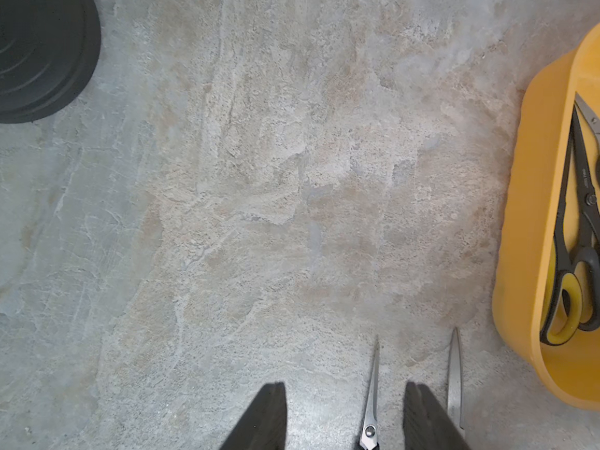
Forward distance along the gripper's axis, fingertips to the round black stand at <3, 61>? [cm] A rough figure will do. 15 cm
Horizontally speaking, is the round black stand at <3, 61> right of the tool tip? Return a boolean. False
